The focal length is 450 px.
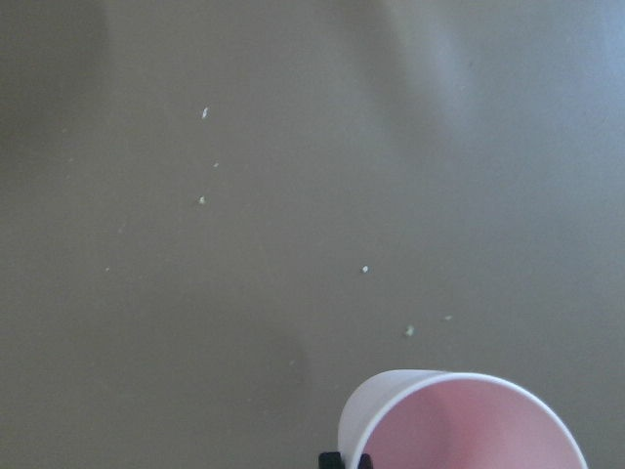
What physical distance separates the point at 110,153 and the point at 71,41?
0.274 feet

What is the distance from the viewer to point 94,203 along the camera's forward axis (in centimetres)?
27.3

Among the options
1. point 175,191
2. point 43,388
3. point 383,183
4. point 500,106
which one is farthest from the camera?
point 500,106

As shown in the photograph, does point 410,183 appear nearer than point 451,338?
No

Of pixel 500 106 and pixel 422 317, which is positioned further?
pixel 500 106

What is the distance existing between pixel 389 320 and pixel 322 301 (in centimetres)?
4.5

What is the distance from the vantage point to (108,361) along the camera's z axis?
0.830ft

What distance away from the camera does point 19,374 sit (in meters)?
0.24

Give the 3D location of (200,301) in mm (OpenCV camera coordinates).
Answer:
(-67, 38, 271)

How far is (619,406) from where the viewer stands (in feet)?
1.00

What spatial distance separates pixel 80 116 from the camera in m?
0.28

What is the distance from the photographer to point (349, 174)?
0.31 m

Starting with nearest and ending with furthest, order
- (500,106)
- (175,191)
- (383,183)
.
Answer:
(175,191), (383,183), (500,106)

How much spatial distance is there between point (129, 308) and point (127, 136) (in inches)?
4.27

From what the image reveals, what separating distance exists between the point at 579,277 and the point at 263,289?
22.6cm

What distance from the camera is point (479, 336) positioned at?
0.30 m

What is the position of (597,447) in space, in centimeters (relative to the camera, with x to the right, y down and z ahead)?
(18.6, 13.8, 29.6)

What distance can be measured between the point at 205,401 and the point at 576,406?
0.788 feet

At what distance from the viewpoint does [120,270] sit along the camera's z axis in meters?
0.27

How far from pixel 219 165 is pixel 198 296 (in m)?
0.09

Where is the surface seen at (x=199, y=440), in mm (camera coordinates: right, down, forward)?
(-63, 113, 252)

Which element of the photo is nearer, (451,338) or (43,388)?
(43,388)

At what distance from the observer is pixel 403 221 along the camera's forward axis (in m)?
0.31
